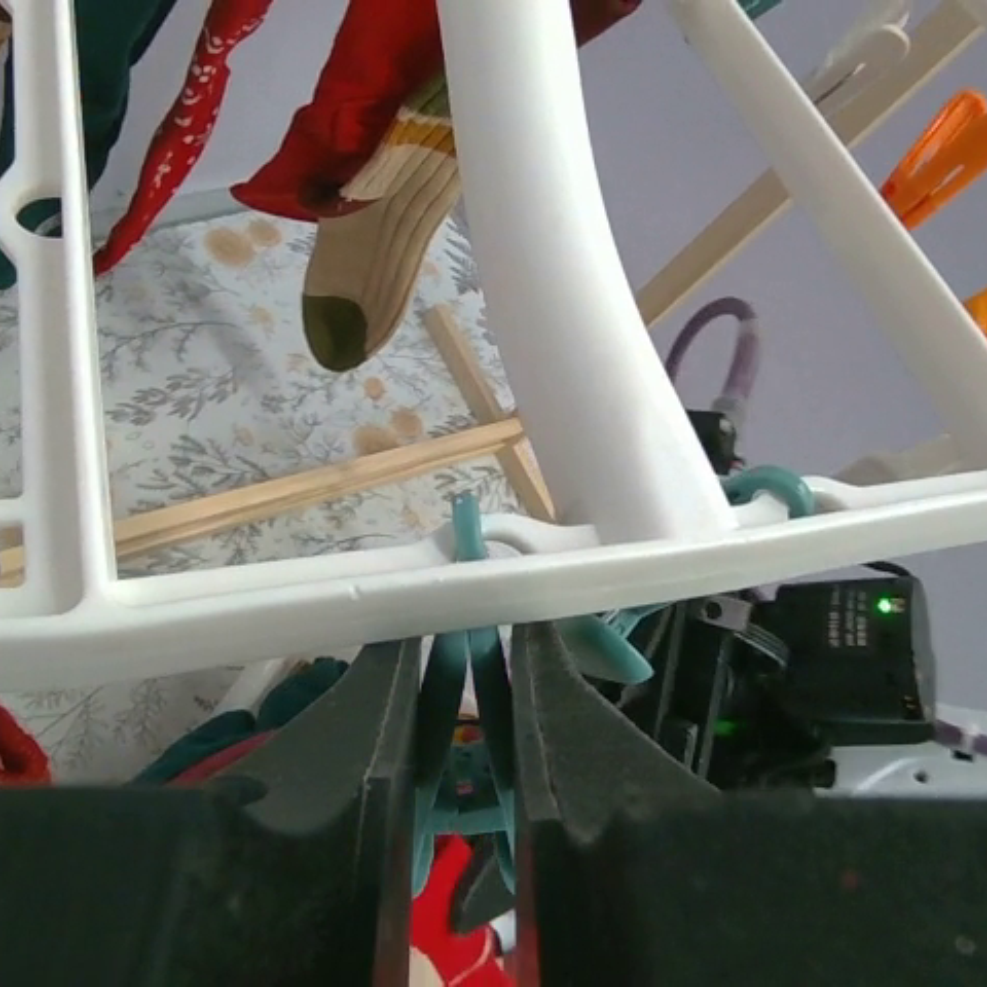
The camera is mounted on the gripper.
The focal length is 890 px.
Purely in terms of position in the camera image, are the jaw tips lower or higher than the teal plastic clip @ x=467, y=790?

higher

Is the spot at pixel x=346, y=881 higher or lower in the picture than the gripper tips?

lower

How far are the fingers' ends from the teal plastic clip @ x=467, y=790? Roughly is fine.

4 cm

